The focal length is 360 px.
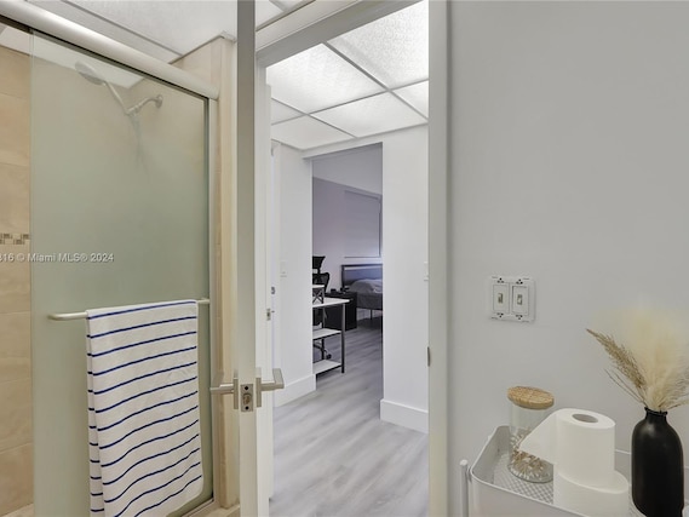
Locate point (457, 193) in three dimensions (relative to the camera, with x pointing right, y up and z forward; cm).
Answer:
(32, 19, 102)

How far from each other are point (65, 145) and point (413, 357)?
7.58 ft

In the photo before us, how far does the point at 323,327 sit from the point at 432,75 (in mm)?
3534

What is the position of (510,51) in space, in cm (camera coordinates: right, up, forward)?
(44, 54, 94)

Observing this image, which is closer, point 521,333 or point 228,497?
point 521,333

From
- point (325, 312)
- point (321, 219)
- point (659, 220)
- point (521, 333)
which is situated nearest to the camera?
point (659, 220)

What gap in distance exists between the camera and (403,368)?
2672mm

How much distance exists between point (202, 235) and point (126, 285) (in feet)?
1.29

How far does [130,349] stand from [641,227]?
1.59 metres

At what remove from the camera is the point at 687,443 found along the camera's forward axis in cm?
74

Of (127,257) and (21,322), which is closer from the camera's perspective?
(127,257)

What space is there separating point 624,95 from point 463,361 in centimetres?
76

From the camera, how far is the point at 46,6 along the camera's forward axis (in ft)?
4.62

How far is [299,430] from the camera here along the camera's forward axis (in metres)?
2.51

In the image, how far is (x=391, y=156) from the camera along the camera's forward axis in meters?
2.72

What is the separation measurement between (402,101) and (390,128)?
0.51 meters

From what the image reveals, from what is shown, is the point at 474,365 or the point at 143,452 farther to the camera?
the point at 143,452

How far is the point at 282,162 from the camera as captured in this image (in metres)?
3.00

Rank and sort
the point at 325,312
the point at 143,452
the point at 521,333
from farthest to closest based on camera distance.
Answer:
the point at 325,312, the point at 143,452, the point at 521,333

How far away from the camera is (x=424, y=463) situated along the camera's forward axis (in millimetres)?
2129

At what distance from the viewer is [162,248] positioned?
1.53 m

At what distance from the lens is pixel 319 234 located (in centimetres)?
532

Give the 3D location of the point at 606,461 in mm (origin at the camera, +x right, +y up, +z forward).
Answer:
(470, -365, 640)
